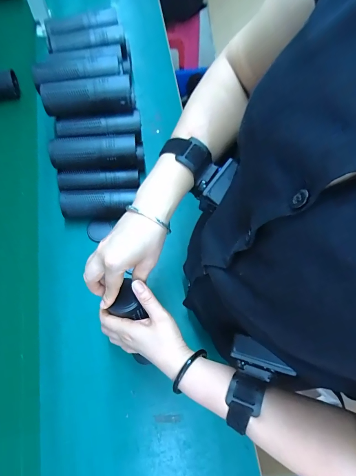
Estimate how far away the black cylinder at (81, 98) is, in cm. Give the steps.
Edge pixels: (41, 101), (133, 93)
Actual size ≈ 17.1 cm
Size in pixels = √((133 - 41)² + (101 - 93)²) = 92 px
Focal length ≈ 290 px
Distance = focal length × actual size / size in pixels = 290 × 17.1 / 92 = 53.9 cm
